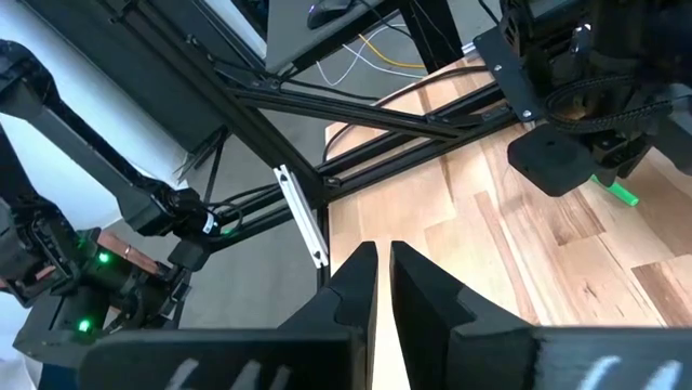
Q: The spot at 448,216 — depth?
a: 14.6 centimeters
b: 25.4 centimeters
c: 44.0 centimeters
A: c
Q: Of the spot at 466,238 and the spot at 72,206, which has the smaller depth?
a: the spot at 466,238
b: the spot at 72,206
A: a
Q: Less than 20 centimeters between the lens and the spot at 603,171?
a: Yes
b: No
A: b
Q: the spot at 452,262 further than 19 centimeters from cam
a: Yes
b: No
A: a
